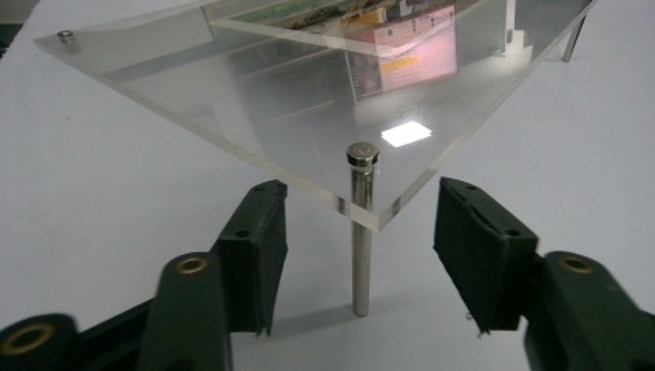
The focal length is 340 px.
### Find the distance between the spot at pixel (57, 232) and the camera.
about 5.2 in

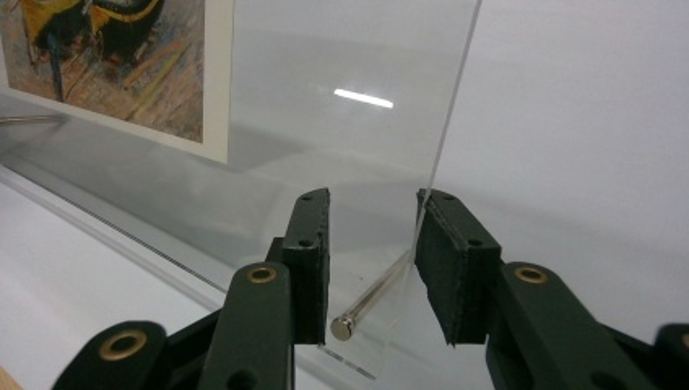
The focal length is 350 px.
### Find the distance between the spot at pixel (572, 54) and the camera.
about 10.0 in

